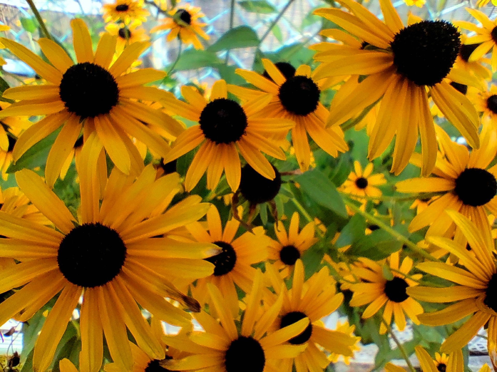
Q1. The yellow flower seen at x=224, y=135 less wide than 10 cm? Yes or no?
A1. Yes

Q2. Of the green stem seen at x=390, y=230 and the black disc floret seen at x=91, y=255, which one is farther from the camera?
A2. The green stem is the more distant one.

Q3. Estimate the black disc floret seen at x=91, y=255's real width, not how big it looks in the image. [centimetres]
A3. 1.8 cm wide.

